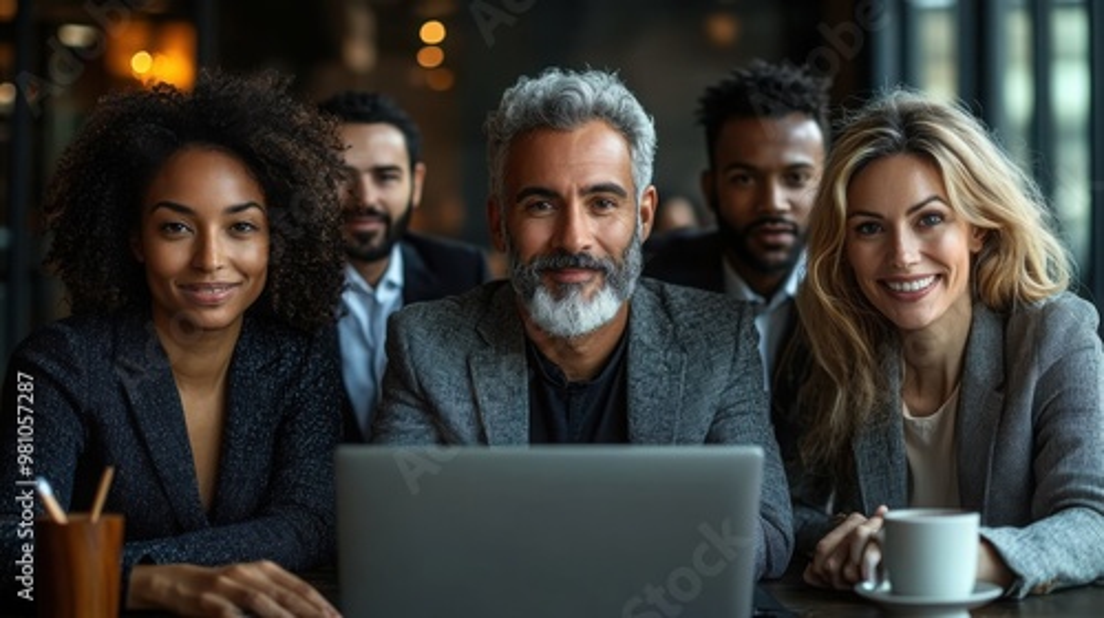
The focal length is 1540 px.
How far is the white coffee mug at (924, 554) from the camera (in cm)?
202.5
